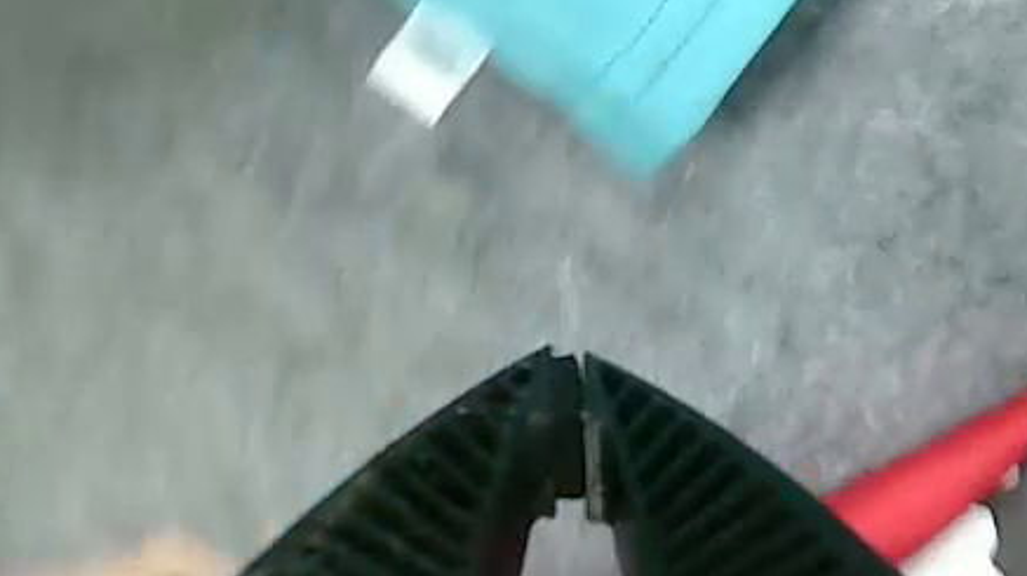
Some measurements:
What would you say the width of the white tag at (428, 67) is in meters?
0.016

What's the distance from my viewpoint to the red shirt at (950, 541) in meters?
0.217

